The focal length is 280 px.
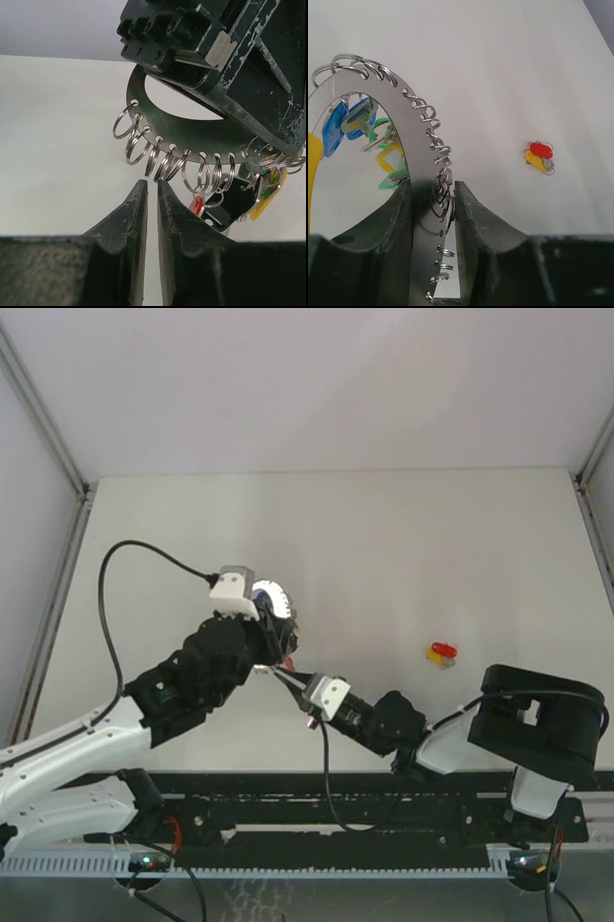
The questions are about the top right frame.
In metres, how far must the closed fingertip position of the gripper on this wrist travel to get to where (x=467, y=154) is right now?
0.253

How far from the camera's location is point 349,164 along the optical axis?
0.321 m

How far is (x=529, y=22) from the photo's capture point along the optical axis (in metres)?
0.583

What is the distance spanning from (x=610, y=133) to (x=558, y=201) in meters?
0.214

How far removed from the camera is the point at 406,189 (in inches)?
5.03

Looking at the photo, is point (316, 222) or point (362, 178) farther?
point (362, 178)

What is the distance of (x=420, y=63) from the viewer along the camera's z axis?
0.422m

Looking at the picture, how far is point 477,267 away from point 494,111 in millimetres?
400

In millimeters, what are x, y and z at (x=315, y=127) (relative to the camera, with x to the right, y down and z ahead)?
(-75, -13, 135)

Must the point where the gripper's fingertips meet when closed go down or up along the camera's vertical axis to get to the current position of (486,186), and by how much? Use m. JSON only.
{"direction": "down", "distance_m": 0.029}

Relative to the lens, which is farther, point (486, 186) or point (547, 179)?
point (547, 179)

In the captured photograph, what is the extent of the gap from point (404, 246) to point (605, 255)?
7.5 centimetres

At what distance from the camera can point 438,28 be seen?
1.529ft

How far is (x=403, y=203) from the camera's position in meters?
0.108

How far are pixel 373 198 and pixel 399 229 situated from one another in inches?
9.90

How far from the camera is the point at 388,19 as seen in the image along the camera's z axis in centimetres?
42.6

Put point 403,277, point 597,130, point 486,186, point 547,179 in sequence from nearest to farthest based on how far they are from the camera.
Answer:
point 403,277, point 486,186, point 547,179, point 597,130

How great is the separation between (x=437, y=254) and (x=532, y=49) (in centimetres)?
50.9

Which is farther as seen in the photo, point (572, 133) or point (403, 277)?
point (572, 133)

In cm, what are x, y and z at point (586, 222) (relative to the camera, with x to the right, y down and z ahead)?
(19.8, 11.1, 44.9)

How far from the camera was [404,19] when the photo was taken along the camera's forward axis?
0.441 metres

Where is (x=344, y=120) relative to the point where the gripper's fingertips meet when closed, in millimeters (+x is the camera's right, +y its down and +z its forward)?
(-51, -37, 2)

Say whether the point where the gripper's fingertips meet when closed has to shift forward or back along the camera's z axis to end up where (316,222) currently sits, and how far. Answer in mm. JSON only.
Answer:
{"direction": "forward", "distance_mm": 135}

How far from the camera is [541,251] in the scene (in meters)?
0.036

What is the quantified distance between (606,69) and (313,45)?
59.5cm

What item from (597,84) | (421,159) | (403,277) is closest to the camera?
(403,277)

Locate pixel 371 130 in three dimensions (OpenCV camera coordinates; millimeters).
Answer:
(-52, -13, 156)
